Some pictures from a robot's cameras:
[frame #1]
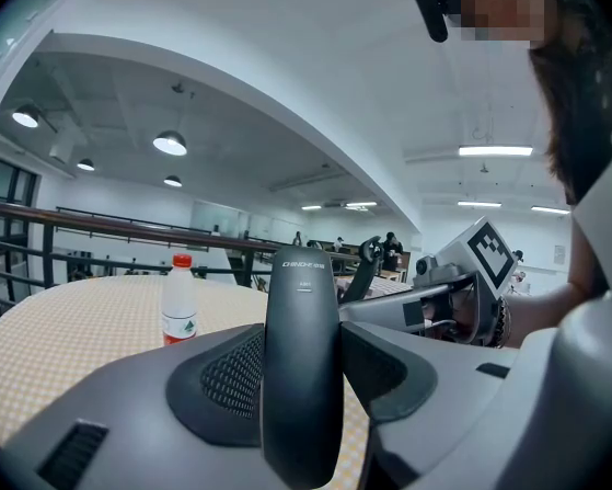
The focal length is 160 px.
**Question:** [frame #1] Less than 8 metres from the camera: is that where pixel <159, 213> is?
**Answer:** yes

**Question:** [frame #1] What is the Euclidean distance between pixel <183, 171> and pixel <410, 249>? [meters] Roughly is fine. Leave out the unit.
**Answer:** 8.1

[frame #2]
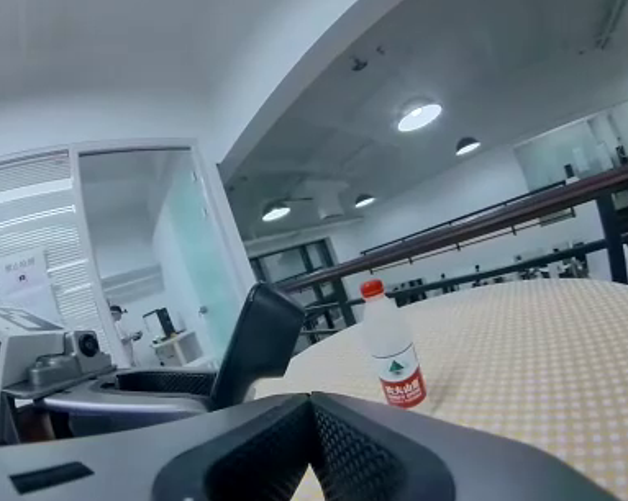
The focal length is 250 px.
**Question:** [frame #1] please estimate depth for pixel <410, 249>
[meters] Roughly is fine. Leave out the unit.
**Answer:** 5.2

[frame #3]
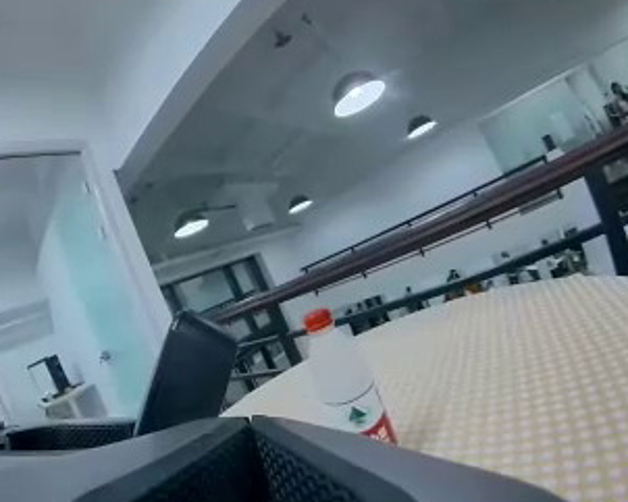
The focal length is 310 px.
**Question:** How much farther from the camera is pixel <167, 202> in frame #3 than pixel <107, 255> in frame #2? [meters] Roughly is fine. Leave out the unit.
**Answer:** 3.3

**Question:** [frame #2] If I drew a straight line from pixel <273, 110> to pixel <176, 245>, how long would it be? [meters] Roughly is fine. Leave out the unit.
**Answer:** 1.3

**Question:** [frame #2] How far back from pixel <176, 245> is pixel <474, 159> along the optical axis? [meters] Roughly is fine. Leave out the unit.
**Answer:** 3.3

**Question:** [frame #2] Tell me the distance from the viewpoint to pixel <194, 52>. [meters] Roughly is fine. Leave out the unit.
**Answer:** 2.1

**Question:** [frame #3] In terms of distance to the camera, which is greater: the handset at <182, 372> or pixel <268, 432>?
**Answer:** handset at <182, 372>

